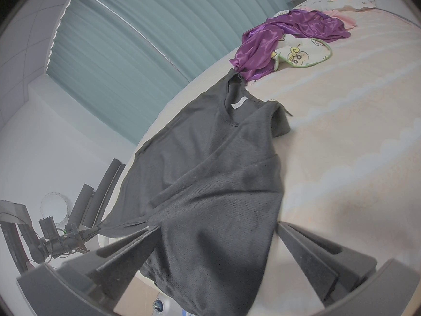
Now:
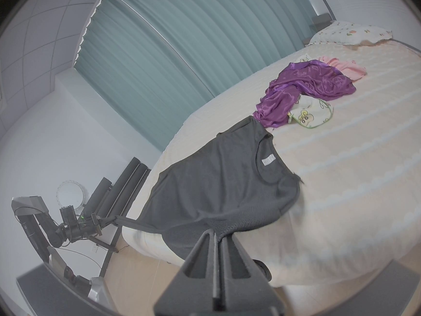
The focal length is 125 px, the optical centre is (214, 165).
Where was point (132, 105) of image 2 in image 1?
[107, 104]
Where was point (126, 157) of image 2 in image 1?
[106, 160]
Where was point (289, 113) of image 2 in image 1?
[274, 53]
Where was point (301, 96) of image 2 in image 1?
[286, 35]
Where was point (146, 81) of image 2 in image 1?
[118, 75]
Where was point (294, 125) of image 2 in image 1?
[284, 70]
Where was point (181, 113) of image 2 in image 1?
[158, 105]
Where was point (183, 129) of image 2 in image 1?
[158, 118]
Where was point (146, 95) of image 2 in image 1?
[119, 91]
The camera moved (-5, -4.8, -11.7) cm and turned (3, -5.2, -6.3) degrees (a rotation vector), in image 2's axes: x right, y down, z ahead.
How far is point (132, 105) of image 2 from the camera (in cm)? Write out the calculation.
Match in image 1: (107, 104)
Lens distortion: too large to triangulate
Depth by eye: about 182.2 cm
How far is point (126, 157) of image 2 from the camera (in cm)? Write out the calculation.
Match in image 1: (106, 160)
Lens distortion: too large to triangulate
Depth by eye: about 201.7 cm
